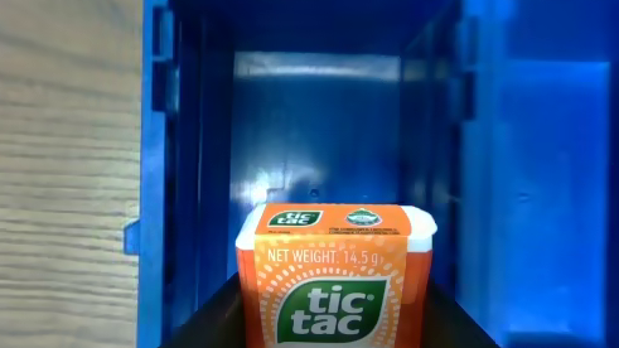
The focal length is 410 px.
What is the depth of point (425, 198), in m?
0.162
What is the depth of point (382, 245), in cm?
7.1
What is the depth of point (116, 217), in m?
0.200
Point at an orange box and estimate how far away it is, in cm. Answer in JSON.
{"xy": [335, 259], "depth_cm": 7.1}
